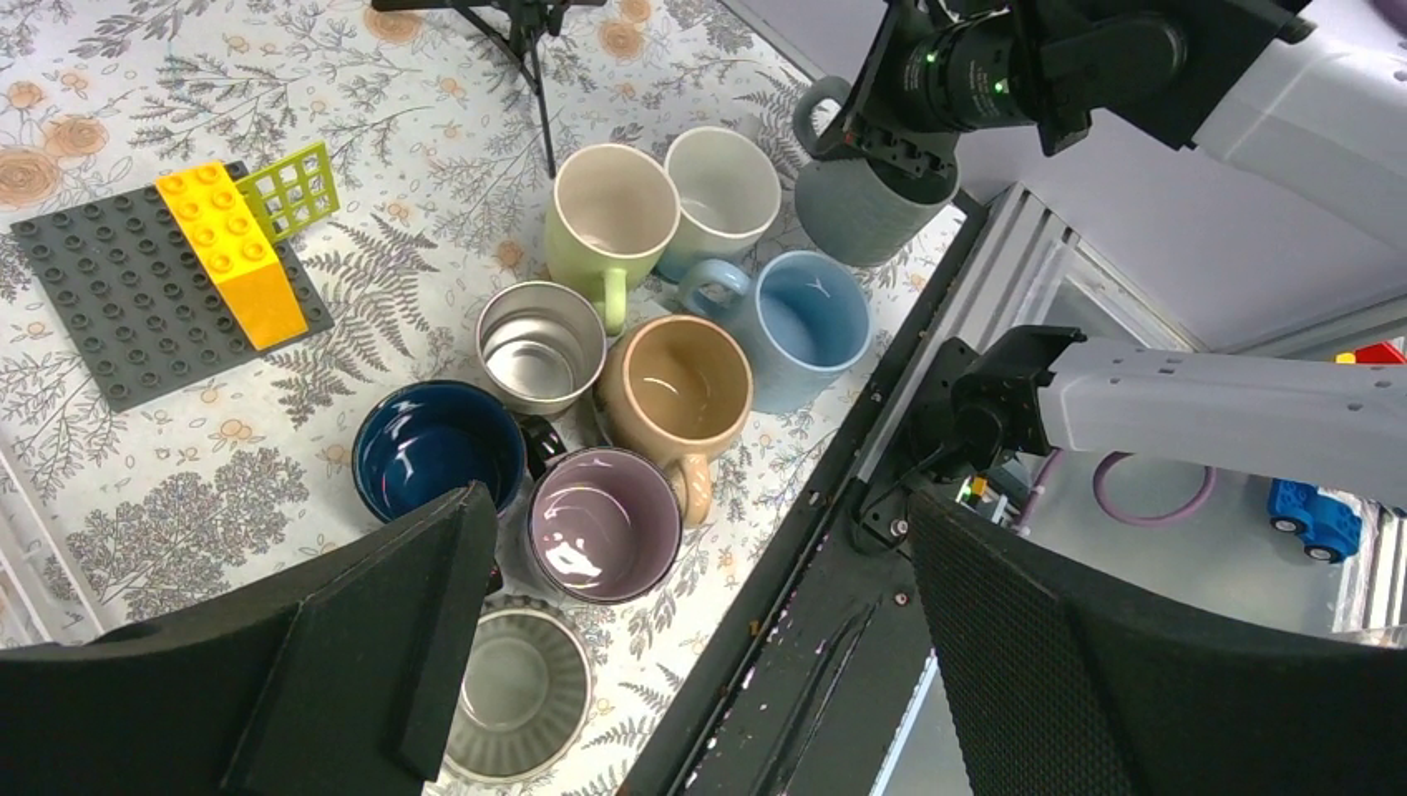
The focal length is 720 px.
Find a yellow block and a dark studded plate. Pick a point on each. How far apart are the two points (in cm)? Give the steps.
Yellow block: at (233, 249), depth ≈ 35.9 cm
Dark studded plate: at (116, 299), depth ≈ 42.2 cm
Offset in the image plane ≈ 11.3 cm
Depth offset = 42.2 − 35.9 = 6.3 cm
Distance = √(offset in the image plane² + depth offset²) = √(11.3² + 6.3²) = 12.9 cm
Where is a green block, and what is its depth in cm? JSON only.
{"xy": [291, 186], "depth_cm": 41.9}
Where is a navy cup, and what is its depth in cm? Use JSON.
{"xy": [435, 450], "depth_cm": 45.5}
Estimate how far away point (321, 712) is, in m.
0.08
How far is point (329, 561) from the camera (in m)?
0.10
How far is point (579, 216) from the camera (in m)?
0.48
